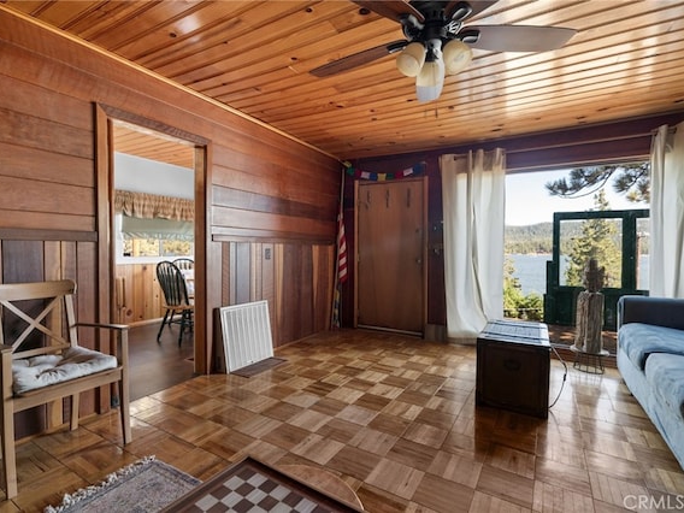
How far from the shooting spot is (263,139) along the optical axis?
3.48 metres

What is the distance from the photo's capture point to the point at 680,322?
8.50 feet

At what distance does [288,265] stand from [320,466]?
2429 mm

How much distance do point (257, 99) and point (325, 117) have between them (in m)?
0.68

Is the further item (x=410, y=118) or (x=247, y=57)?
(x=410, y=118)

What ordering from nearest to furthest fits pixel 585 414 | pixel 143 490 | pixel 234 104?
pixel 143 490
pixel 585 414
pixel 234 104

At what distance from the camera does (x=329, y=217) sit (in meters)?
4.62

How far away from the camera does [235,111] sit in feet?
10.3

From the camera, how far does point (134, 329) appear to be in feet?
14.8

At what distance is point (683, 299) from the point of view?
279 centimetres

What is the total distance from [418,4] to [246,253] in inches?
98.9

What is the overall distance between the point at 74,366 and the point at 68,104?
5.00 feet

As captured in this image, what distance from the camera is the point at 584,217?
3.64 metres

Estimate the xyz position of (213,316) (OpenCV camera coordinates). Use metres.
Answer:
(-1.13, 0.52, 3.01)

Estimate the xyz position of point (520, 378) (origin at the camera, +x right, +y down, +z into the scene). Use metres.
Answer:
(1.19, 0.81, 2.30)

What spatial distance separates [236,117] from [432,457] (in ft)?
10.1

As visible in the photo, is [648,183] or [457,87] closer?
[457,87]

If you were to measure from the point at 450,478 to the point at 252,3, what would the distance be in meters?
2.53

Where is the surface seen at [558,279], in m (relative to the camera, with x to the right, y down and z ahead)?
(2.36, 0.26, 3.79)

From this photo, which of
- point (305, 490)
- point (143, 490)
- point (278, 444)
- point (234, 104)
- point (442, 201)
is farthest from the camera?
point (442, 201)

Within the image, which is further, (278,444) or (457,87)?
(457,87)

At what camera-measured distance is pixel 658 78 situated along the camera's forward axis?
2.48 metres

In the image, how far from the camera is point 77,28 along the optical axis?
1.93 metres
